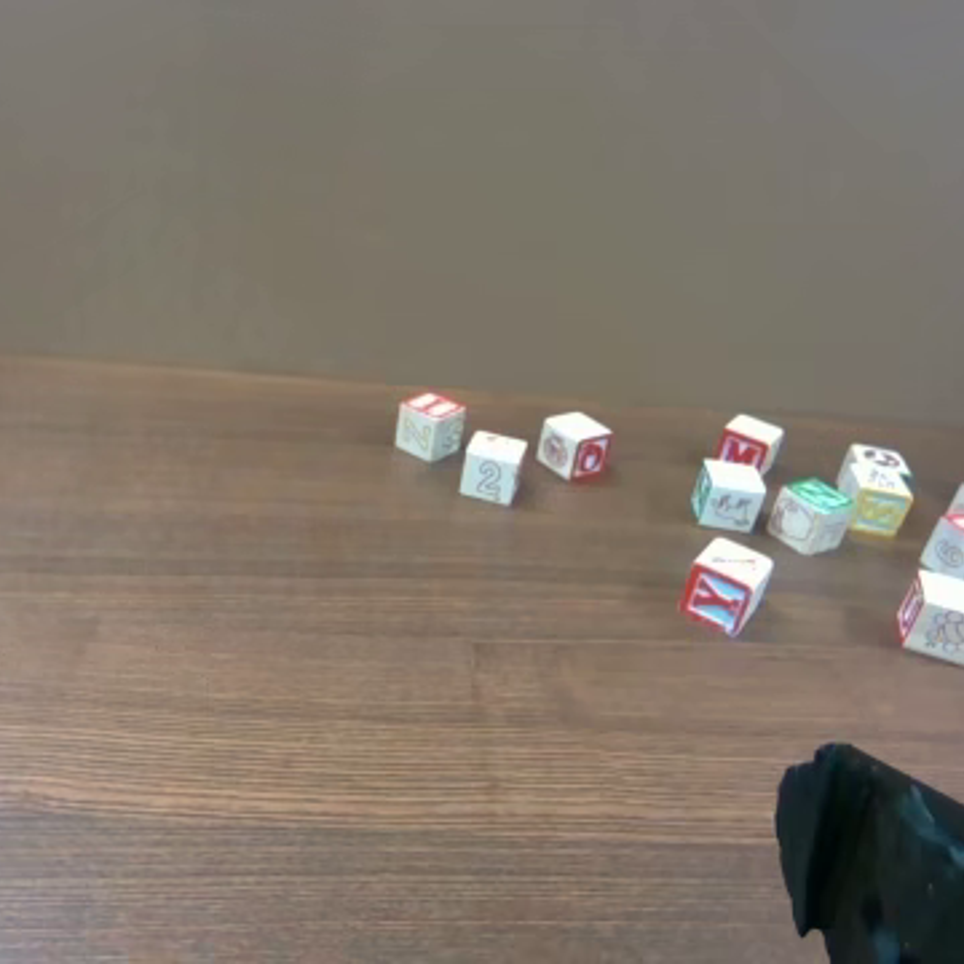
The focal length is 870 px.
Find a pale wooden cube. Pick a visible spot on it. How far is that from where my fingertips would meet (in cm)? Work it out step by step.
Where the fingertips would meet: at (380, 791), depth ≈ 9.5 cm
Pale wooden cube: at (949, 617), depth ≈ 39.9 cm
Forward = object depth − fingertip depth = 39.9 − 9.5 = 30.4 cm
Right of the fingertips ≈ 26.1 cm
Down from the fingertips ≈ 2.8 cm
Straight-line distance = √(forward² + right² + down²) = √(30.4² + 26.1² + 2.8²) = 40.2 cm
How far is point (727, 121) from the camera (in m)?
0.545
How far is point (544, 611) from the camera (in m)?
0.411
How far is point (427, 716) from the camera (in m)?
0.344
